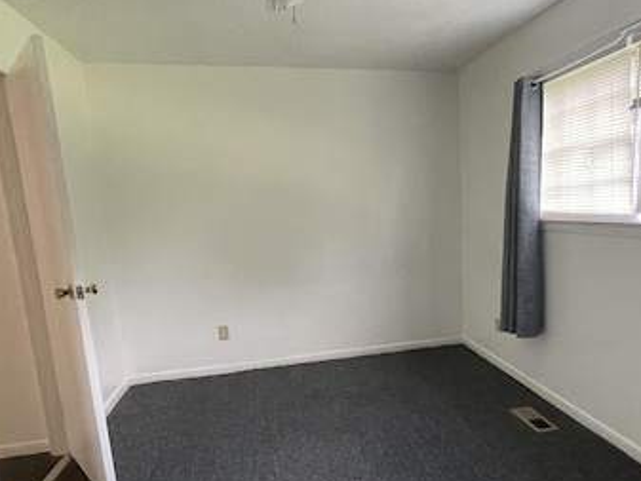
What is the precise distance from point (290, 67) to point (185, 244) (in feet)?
4.96

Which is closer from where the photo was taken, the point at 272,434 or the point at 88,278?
the point at 272,434

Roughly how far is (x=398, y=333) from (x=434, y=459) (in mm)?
1797

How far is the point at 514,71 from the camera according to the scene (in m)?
2.96

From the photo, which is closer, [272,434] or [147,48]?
[272,434]

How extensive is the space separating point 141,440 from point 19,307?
0.92 meters

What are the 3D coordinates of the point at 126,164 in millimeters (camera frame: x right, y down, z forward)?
(-1275, -492, 3697)

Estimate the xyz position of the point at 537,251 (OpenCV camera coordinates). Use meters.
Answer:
(1.31, 0.07, 2.63)

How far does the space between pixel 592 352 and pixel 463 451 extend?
2.85 ft

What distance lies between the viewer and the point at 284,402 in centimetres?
310

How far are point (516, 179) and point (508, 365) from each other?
1373mm

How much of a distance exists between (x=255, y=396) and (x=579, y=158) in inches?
99.3

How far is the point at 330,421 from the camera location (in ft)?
9.02

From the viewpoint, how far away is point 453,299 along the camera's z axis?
3.97 meters

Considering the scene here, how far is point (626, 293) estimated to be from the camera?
198 centimetres

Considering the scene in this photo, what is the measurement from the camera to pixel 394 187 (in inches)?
152

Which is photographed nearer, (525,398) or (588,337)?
(588,337)

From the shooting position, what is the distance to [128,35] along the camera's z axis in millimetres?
3142

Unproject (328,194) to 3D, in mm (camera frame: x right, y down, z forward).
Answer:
(112, -335, 3819)

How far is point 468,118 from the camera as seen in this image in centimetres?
369

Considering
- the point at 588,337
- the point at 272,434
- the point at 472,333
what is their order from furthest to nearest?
the point at 472,333 > the point at 272,434 > the point at 588,337

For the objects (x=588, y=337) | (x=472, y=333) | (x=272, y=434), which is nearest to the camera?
(x=588, y=337)

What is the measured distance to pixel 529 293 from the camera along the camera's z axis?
2629mm
